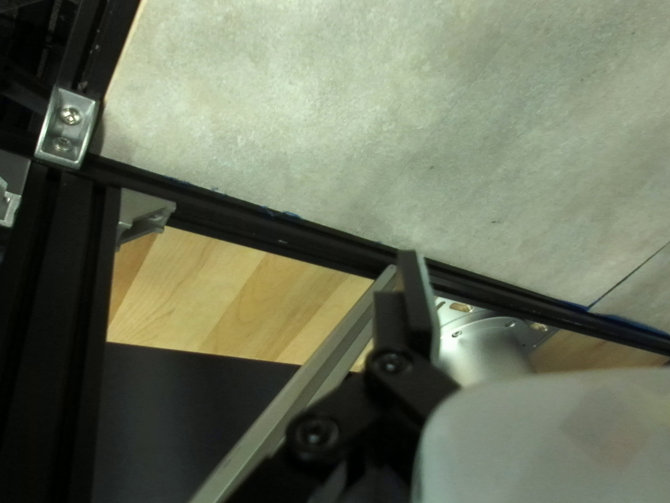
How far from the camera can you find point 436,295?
1.363 feet

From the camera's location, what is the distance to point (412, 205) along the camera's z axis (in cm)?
35.1

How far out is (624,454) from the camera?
6.6cm

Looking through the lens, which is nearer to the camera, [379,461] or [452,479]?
[452,479]

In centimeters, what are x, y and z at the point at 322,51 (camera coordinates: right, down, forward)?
(-0.6, -10.1, 25.7)

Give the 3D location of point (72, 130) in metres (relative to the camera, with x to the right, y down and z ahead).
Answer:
(-0.124, -0.057, 0.245)

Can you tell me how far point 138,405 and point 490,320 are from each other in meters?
0.355

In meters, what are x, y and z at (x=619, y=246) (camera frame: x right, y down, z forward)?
(0.259, -0.004, 0.453)

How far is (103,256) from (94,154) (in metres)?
0.064

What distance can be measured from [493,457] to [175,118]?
0.790ft

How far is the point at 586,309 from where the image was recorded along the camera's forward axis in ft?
1.709

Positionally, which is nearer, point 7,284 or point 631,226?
point 7,284

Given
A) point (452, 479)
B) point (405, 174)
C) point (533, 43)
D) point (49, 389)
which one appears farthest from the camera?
point (405, 174)

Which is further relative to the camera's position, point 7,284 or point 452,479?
point 7,284

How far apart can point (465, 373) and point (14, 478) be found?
375 mm

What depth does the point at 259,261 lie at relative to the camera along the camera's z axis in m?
0.364

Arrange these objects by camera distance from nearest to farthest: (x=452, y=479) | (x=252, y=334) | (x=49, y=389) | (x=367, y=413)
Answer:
1. (x=452, y=479)
2. (x=367, y=413)
3. (x=49, y=389)
4. (x=252, y=334)

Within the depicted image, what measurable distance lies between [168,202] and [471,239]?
22.9 centimetres

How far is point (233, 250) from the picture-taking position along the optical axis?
351 mm

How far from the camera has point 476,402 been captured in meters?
0.076

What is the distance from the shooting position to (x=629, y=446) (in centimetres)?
6.7

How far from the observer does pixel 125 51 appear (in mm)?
235

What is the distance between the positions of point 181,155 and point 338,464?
0.735 ft
